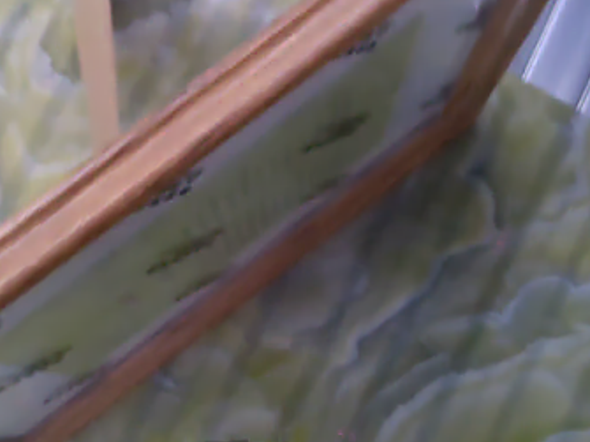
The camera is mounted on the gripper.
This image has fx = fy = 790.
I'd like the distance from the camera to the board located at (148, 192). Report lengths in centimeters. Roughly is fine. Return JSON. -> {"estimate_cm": 21}
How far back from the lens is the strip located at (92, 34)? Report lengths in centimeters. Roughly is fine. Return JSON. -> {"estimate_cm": 38}
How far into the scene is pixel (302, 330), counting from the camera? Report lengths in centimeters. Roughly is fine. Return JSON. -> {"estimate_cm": 47}
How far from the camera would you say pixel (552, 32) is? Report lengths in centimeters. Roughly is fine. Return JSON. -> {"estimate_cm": 50}
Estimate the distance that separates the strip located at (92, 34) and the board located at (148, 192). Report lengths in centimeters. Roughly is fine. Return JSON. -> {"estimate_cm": 19}
